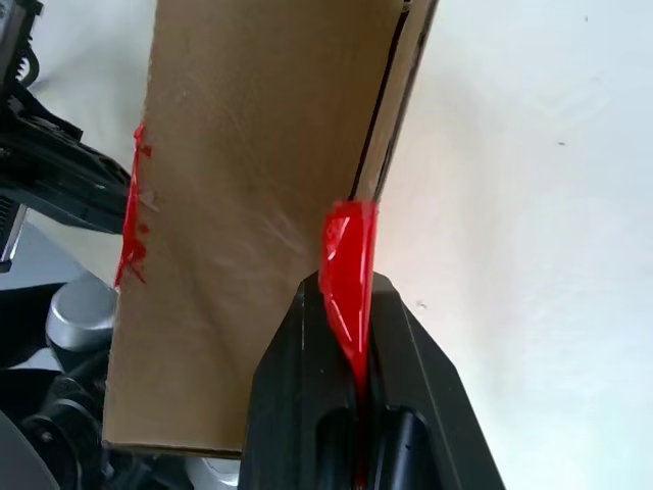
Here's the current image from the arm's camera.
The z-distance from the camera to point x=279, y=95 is 113 mm.
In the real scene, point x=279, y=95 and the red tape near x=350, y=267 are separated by 69 mm, point to point.
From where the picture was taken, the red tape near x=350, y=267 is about 63 mm away.
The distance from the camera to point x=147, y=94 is 104 mm.
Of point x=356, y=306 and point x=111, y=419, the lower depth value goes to point x=356, y=306.
